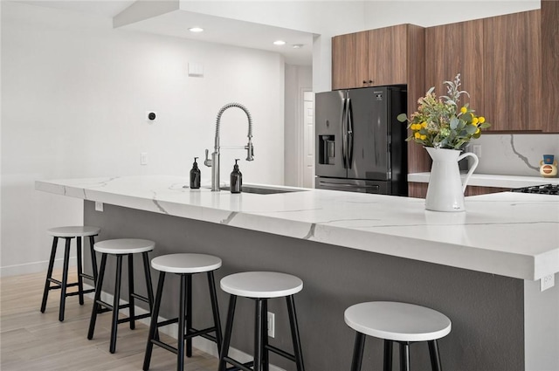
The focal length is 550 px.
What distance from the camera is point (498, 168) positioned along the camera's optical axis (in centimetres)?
476

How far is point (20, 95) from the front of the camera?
15.5 ft

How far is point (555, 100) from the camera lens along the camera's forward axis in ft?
9.94

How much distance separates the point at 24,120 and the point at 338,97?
9.05 ft

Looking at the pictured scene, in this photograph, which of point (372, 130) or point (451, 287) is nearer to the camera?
point (451, 287)

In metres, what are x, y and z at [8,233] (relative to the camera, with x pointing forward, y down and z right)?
(4.76, 0.41, -2.34)

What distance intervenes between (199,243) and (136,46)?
3.06 meters

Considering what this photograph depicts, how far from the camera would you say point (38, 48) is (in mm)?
4805

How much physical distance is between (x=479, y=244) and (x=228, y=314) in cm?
114

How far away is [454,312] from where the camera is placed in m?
1.88

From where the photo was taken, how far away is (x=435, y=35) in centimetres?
467

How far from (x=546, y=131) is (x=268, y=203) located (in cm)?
174

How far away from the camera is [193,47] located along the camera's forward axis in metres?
5.82

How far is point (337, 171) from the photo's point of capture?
5.03 meters

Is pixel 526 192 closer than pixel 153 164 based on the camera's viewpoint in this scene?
Yes

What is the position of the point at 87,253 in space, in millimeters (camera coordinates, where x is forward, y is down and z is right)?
(4199, 519, -1461)

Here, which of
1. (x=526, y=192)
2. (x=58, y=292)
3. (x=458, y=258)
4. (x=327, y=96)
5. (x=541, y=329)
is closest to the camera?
(x=458, y=258)

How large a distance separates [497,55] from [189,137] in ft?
10.3

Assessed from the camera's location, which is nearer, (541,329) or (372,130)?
(541,329)

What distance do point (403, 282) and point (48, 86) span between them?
3977 millimetres

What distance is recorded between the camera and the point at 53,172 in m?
4.95

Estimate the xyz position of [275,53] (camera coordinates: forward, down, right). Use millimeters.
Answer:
(6625, -1586, -47)

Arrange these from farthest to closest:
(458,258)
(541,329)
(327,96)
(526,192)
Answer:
(327,96) → (526,192) → (541,329) → (458,258)
